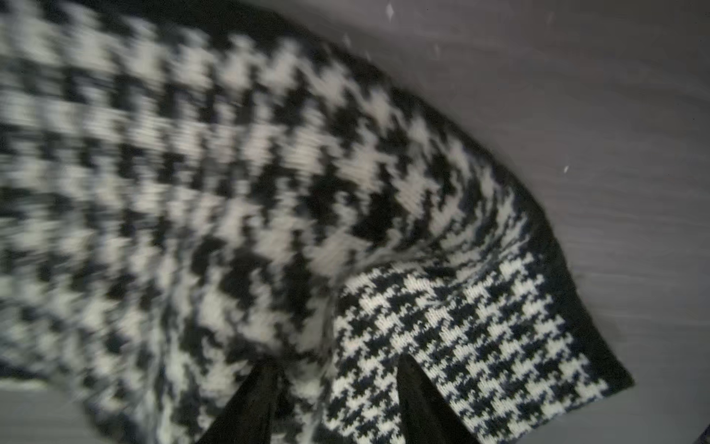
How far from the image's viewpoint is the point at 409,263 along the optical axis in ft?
0.446

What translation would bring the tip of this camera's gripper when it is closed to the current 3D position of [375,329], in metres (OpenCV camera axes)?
(0.017, 0.010, 0.057)

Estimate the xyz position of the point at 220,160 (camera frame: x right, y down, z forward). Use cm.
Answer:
(-5.0, -2.3, 9.9)

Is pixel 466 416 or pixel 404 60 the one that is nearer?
pixel 404 60

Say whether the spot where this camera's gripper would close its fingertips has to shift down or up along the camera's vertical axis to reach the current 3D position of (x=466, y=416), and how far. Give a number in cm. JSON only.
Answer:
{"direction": "down", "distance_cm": 7.5}

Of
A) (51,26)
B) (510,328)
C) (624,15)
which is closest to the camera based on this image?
(51,26)

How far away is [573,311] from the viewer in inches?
6.16

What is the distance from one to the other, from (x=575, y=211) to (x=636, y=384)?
0.163m

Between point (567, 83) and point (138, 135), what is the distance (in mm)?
186

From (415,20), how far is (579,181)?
0.115 metres

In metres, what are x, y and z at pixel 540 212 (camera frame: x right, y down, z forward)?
(0.105, -0.005, 0.134)

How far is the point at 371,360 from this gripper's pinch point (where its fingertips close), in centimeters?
7.2

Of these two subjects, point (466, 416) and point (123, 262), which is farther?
point (466, 416)

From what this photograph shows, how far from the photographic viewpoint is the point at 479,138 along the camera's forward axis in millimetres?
120

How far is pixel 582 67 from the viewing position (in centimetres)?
11.3

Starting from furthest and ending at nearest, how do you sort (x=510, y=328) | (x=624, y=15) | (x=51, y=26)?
(x=510, y=328) → (x=624, y=15) → (x=51, y=26)

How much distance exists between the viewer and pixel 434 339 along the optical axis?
0.512ft

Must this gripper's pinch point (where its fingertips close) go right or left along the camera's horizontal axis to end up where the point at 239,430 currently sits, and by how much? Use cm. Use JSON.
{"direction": "left", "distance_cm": 2.8}

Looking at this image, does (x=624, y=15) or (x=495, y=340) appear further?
(x=495, y=340)

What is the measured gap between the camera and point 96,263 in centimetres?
11.2

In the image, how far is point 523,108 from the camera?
0.385ft

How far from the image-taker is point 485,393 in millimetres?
170

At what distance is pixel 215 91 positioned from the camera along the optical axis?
9.3cm

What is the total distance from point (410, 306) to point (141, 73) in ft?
0.525

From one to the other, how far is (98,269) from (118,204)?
0.109ft

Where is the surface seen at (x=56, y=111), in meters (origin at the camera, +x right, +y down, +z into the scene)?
(-0.109, -0.039, 0.093)

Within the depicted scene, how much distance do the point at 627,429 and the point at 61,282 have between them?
407 millimetres
